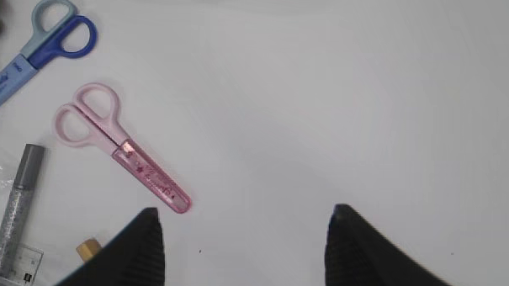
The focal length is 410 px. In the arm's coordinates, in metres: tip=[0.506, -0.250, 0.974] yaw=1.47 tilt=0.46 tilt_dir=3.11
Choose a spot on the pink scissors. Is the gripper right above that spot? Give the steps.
Pink scissors: at (123, 147)
Spot straight below the gripper: (246, 172)
Offset right in the image ≈ -0.091 m
Offset up in the image ≈ 0.018 m
Image right, in the arm's axes = (cos(yaw), sin(yaw)) = (cos(1.47), sin(1.47)) = (0.101, 0.995)
Image up, in the arm's axes = (-sin(yaw), cos(yaw)) = (-0.995, 0.101)
Move = offset right × image right + offset up × image up = -0.091 × (0.101, 0.995) + 0.018 × (-0.995, 0.101) = (-0.027, -0.089) m
Goal = tip + move = (0.506, -0.250) + (-0.027, -0.089) = (0.479, -0.339) m
Length of the move = √((-0.027)² + (-0.089)²) = 0.093 m
Lined up (within 0.02 m)? 0.093 ≥ 0.02, so no
